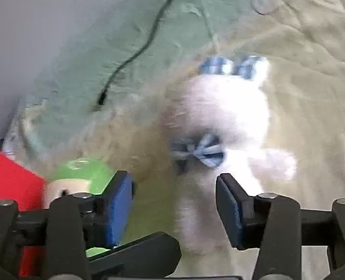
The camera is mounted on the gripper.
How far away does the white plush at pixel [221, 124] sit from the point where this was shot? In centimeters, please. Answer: 22.6 cm
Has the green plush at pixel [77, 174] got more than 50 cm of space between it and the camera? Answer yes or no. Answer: no
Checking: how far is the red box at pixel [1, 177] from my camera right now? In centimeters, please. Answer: 33.6 cm
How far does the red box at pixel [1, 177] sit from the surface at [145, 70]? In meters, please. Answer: 0.222 m
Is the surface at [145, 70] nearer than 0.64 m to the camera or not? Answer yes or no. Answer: yes
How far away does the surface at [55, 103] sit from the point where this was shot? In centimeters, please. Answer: 61.9 cm
